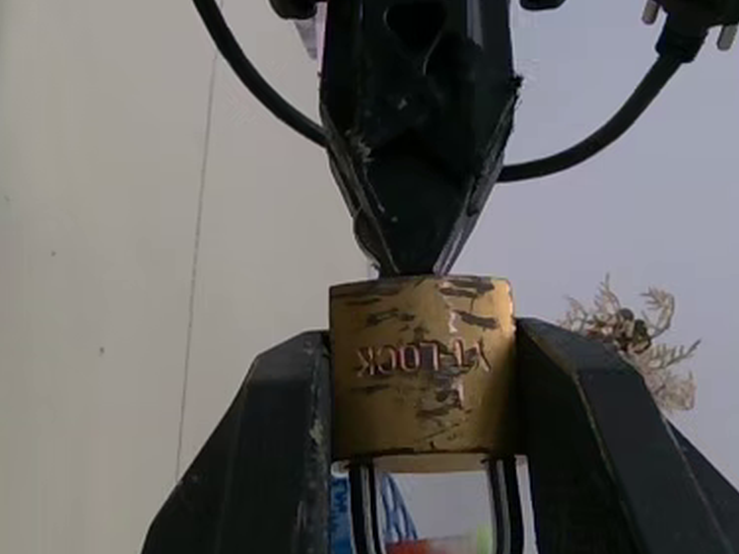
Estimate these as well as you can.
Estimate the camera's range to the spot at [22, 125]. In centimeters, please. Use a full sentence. The distance between the camera and the spot at [22, 125] comes out to 31.1 centimetres.
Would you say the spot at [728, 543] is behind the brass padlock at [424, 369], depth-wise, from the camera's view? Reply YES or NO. NO
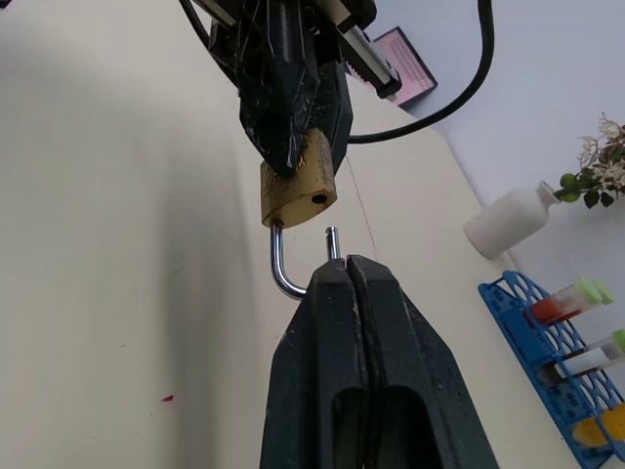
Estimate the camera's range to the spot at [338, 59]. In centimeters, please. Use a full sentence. The distance between the camera and the spot at [338, 59] comes out to 14.8 centimetres.
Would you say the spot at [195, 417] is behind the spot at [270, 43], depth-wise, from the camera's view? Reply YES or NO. YES
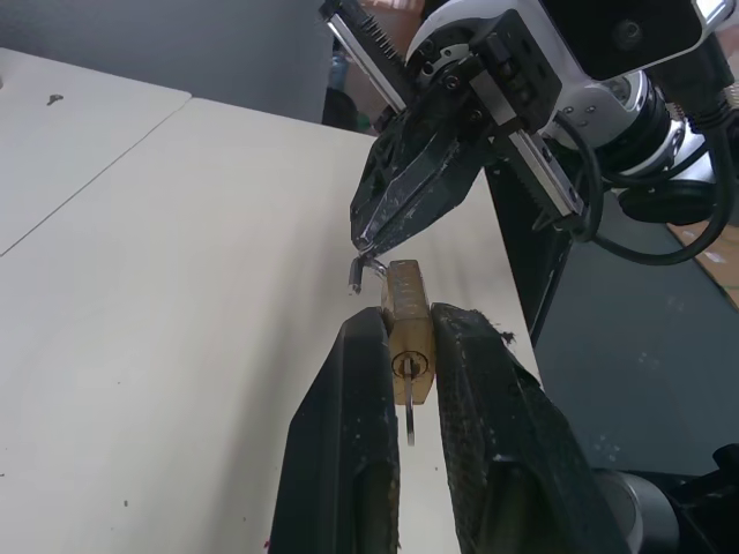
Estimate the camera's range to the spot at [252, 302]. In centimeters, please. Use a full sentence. The distance between the camera and the spot at [252, 302] comes out to 31.6 centimetres.
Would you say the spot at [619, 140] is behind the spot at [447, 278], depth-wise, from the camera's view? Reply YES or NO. NO
